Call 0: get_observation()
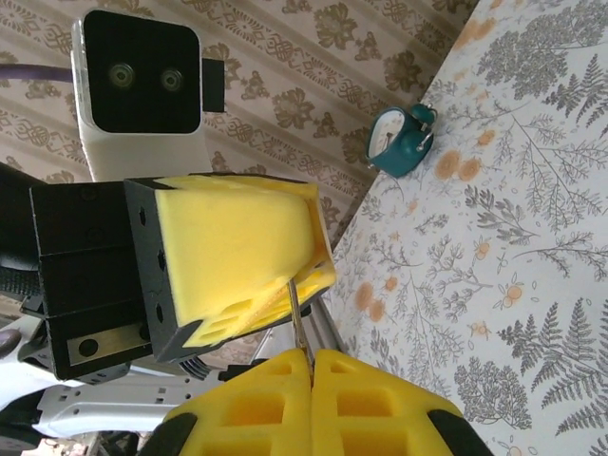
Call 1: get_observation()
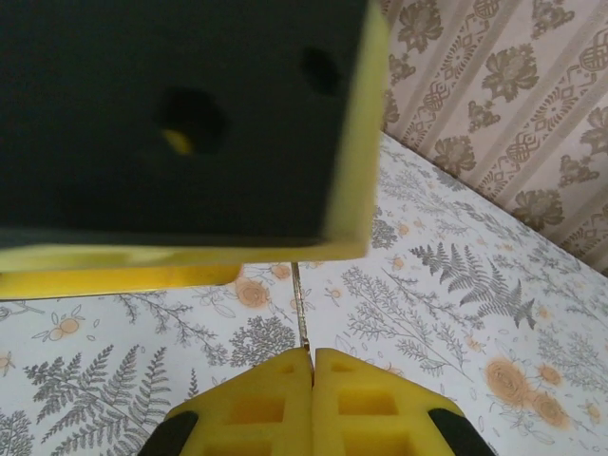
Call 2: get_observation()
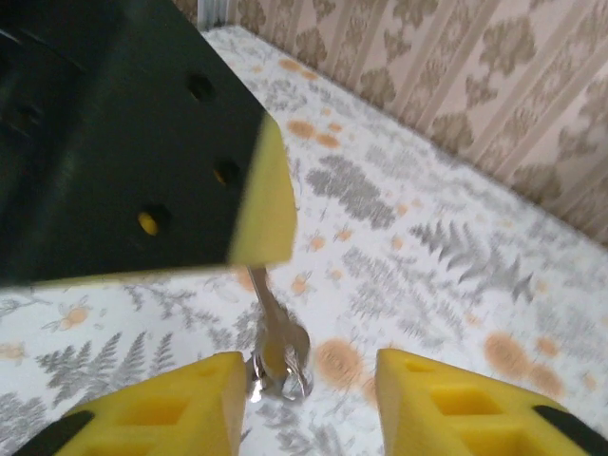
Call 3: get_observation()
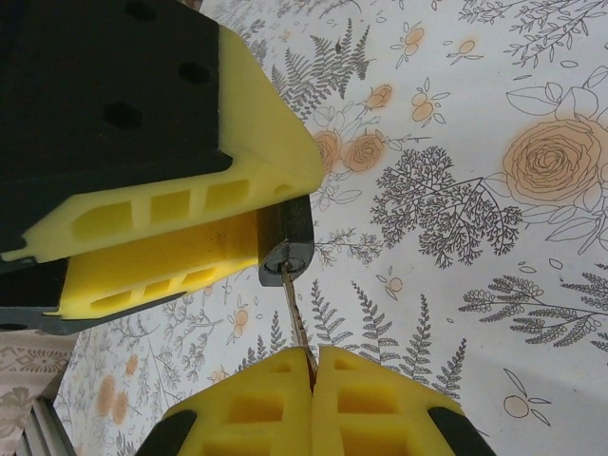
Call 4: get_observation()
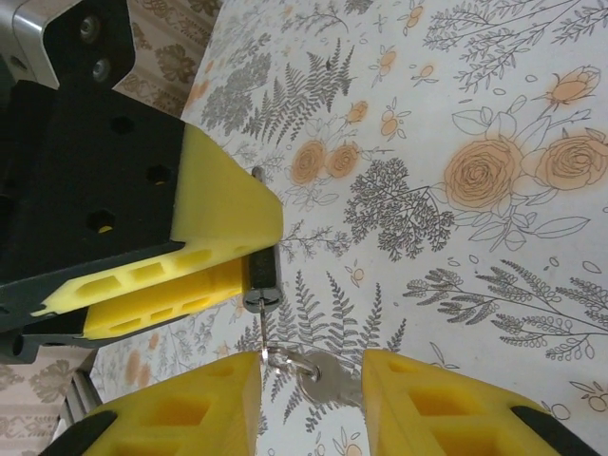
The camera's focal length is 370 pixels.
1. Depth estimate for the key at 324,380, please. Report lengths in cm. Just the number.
22
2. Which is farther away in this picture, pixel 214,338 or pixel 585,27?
pixel 214,338
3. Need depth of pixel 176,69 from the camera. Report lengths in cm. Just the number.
66
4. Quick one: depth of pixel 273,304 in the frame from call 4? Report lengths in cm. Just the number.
12
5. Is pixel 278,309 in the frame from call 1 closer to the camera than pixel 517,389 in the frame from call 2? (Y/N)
N
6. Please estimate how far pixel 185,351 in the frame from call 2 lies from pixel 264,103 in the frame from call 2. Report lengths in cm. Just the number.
38
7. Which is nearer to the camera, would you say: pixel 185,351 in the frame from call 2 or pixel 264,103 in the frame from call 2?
pixel 185,351 in the frame from call 2
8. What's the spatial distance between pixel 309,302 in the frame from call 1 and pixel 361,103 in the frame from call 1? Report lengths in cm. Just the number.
32
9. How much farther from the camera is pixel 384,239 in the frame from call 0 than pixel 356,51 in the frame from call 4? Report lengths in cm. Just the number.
21
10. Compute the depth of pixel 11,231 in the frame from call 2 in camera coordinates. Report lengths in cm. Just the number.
5
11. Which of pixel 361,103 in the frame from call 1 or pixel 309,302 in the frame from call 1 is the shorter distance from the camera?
pixel 361,103 in the frame from call 1
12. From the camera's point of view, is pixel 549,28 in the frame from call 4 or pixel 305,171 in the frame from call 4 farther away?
pixel 305,171 in the frame from call 4
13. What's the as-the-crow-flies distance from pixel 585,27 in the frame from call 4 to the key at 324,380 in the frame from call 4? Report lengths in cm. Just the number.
23
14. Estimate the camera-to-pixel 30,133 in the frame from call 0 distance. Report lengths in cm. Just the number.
53
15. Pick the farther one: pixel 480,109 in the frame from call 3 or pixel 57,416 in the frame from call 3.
pixel 57,416 in the frame from call 3
